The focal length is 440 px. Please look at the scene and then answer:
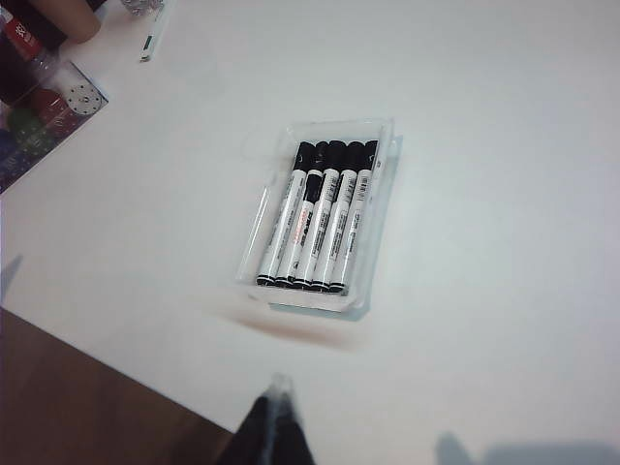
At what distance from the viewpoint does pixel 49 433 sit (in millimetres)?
362

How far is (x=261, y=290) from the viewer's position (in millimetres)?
326

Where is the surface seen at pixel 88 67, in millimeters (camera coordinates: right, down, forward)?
(-338, -244, 659)

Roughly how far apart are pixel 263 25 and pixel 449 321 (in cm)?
43.9

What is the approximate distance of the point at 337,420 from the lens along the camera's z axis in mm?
295

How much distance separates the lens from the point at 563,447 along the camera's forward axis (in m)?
0.248

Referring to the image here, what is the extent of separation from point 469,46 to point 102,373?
44.5cm

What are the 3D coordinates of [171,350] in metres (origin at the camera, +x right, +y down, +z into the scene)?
(-0.119, 0.098, 0.365)

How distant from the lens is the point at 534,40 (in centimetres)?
40.2

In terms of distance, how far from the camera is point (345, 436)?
289 millimetres

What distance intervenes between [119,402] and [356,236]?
0.232m

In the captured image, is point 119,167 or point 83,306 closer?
point 83,306

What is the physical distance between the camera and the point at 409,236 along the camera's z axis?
34.5 centimetres

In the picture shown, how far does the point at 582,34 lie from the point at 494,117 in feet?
0.375

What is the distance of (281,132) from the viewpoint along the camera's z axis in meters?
0.452

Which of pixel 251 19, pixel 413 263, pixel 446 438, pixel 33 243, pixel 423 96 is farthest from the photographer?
pixel 251 19

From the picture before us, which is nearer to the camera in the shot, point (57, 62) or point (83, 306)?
point (83, 306)
